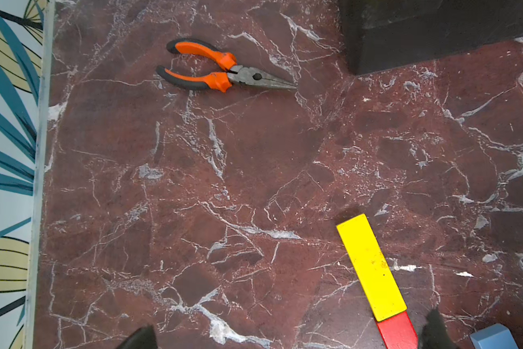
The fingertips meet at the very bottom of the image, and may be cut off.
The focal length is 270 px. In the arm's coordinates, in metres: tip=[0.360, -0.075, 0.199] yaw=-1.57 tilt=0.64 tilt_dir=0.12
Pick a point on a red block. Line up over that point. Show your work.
Red block: pixel (395, 328)
Spot straight below the gripper: (301, 267)
Gap right in the image ≈ 0.086 m
Gap up in the image ≈ -0.048 m
Image right, in the arm's axes = (cos(yaw), sin(yaw)) = (cos(-1.57), sin(-1.57)) = (0.001, -1.000)
Image up, in the arm's axes = (-sin(yaw), cos(yaw)) = (1.000, 0.001)
Move = gap right · image right + gap up · image up = 0.086 · (0.001, -1.000) + (-0.048) · (1.000, 0.001) = (-0.048, -0.086) m
Goal = tip + move = (0.360, -0.075) + (-0.048, -0.086) = (0.312, -0.161) m
Length of the move = √((-0.048)² + (-0.086)²) = 0.098 m
Lined up already (within 0.02 m)? 0.098 ≥ 0.02, so no
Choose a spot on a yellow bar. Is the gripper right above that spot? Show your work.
Yellow bar: pixel (377, 280)
Spot straight below the gripper: (301, 267)
Gap right in the image ≈ 0.072 m
Gap up in the image ≈ -0.009 m
Image right, in the arm's axes = (cos(yaw), sin(yaw)) = (cos(-1.57), sin(-1.57)) = (0.001, -1.000)
Image up, in the arm's axes = (-sin(yaw), cos(yaw)) = (1.000, 0.001)
Move = gap right · image right + gap up · image up = 0.072 · (0.001, -1.000) + (-0.009) · (1.000, 0.001) = (-0.009, -0.072) m
Goal = tip + move = (0.360, -0.075) + (-0.009, -0.072) = (0.351, -0.147) m
Length of the move = √((-0.009)² + (-0.072)²) = 0.073 m
Lined up (within 0.02 m)? 0.073 ≥ 0.02, so no
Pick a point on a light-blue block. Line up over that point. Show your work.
Light-blue block: pixel (494, 343)
Spot straight below the gripper: (301, 267)
Gap right in the image ≈ 0.169 m
Gap up in the image ≈ -0.058 m
Image right, in the arm's axes = (cos(yaw), sin(yaw)) = (cos(-1.57), sin(-1.57)) = (0.001, -1.000)
Image up, in the arm's axes = (-sin(yaw), cos(yaw)) = (1.000, 0.001)
Move = gap right · image right + gap up · image up = 0.169 · (0.001, -1.000) + (-0.058) · (1.000, 0.001) = (-0.058, -0.169) m
Goal = tip + move = (0.360, -0.075) + (-0.058, -0.169) = (0.302, -0.244) m
Length of the move = √((-0.058)² + (-0.169)²) = 0.179 m
Lined up already (within 0.02 m)? 0.179 ≥ 0.02, so no
